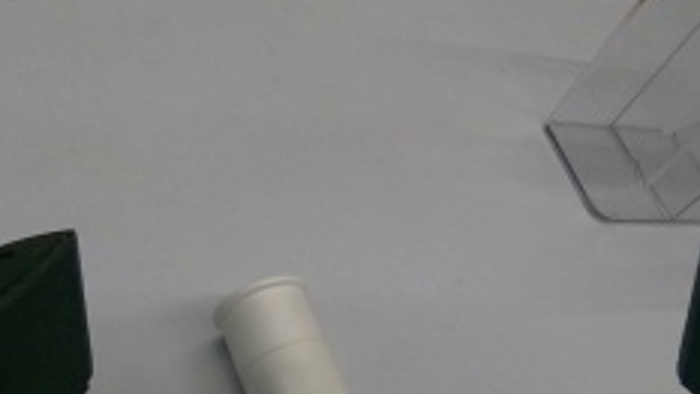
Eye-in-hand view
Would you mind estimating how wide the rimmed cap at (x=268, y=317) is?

It measures about 2.4 centimeters.

